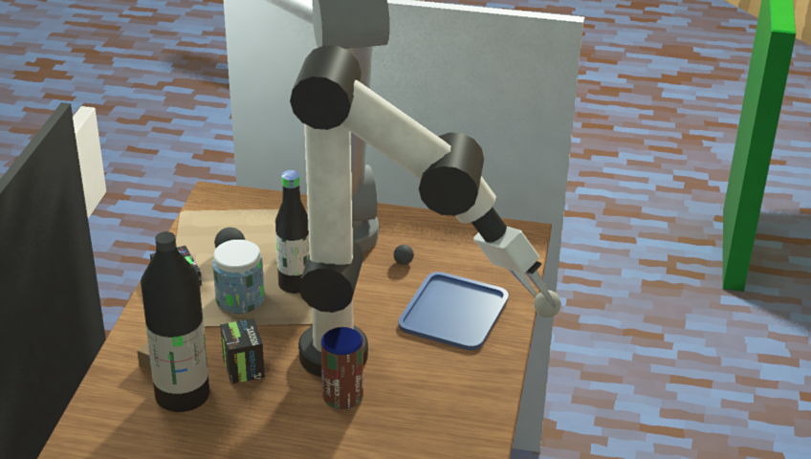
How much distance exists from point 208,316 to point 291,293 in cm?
15.5

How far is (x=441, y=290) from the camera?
241.4cm

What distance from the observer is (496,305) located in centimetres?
238.1

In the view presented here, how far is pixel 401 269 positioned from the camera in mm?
2468

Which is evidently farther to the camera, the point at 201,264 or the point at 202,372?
the point at 201,264

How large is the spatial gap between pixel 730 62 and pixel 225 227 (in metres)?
2.880

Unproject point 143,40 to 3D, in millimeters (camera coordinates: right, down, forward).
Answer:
(-965, -697, 5007)

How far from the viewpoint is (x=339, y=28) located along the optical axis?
2130 millimetres

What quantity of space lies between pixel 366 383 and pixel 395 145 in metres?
0.449

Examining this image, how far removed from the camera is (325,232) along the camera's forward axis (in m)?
2.077

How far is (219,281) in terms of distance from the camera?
7.609ft

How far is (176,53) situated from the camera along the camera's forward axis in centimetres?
493.2

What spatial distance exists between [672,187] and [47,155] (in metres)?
2.265

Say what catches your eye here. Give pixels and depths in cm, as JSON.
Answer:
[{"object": "can", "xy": [342, 367], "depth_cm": 210.9}, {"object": "jar", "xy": [238, 276], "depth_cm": 230.0}]

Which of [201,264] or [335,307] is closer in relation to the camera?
[335,307]

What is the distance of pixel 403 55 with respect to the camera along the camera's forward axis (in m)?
2.747

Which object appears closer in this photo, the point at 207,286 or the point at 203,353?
the point at 203,353

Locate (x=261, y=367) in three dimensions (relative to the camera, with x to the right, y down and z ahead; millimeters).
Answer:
(-234, 225, 2208)
